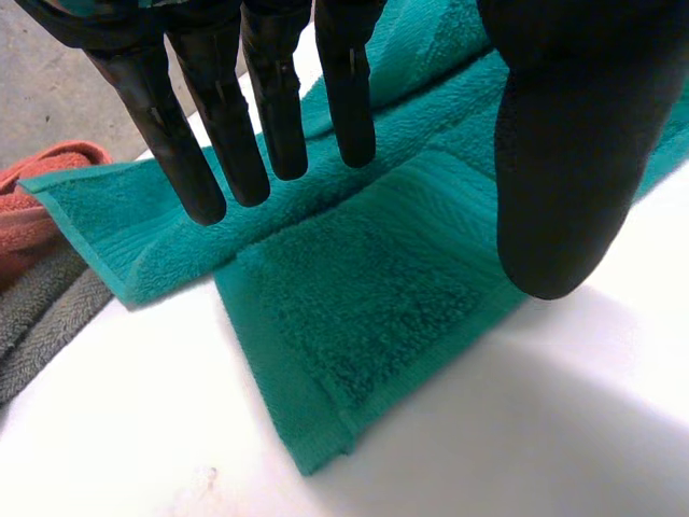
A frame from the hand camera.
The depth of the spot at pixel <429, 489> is 9.2 cm.
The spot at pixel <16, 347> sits 22.8 cm from the camera.
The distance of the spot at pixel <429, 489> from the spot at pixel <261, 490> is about 4.7 cm.
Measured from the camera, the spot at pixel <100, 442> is 16.2 cm away.
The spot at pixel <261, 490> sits 11.2 cm from the camera.
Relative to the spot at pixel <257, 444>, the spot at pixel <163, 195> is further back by 15.5 cm.
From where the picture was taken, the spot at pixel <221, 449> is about 12.9 cm away.
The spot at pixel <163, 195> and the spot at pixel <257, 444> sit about 20.6 cm from each other.
